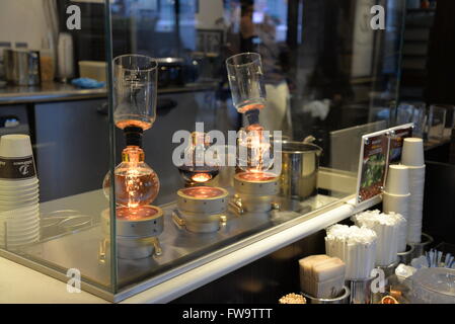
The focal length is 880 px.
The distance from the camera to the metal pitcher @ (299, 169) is 2380 millimetres.
